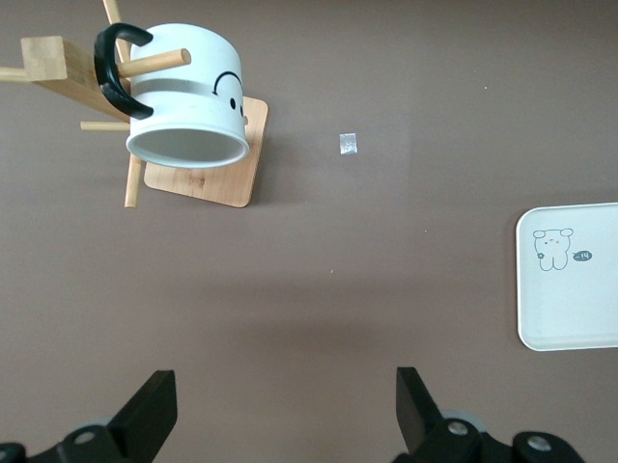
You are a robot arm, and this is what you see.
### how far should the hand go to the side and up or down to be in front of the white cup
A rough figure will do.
8 cm to the left and 14 cm up

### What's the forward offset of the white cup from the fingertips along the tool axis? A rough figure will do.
around 12 cm

